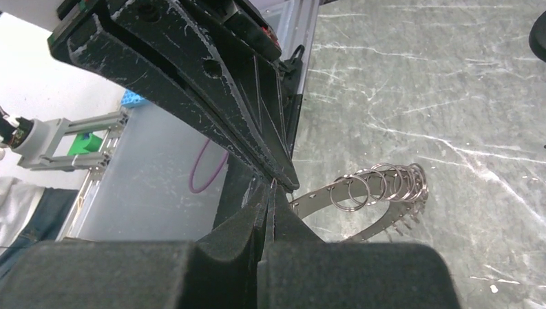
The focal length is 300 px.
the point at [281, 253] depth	3.2 cm.
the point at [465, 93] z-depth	38.9 cm.
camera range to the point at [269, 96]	18.6 cm.
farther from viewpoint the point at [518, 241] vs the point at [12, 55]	The point at [12, 55].
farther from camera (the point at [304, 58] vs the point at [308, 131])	The point at [304, 58].
